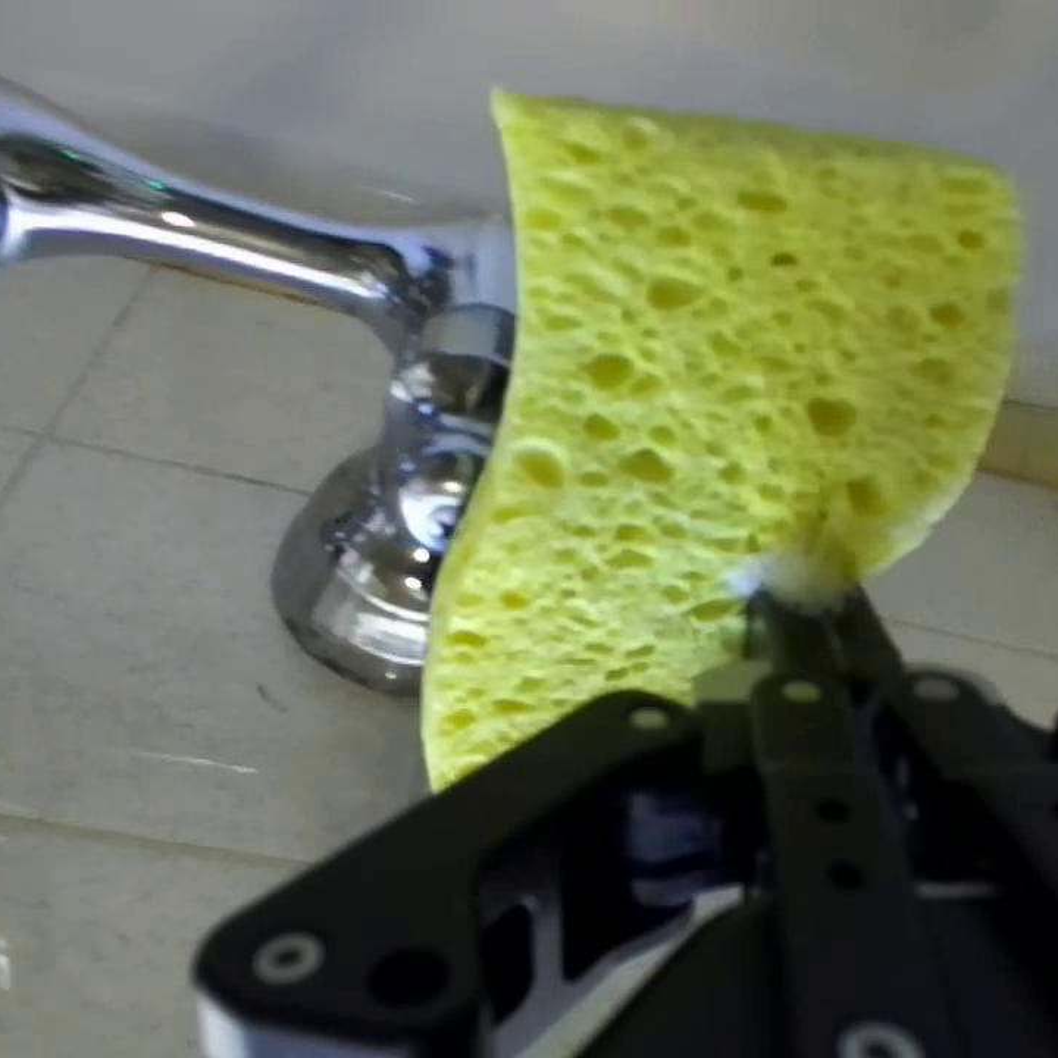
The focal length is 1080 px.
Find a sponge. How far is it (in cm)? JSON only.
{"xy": [714, 368], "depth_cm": 13.6}
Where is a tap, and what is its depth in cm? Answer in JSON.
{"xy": [373, 567], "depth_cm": 25.2}
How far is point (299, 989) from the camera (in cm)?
8.2
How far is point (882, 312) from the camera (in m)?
0.136
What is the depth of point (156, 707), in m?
0.234
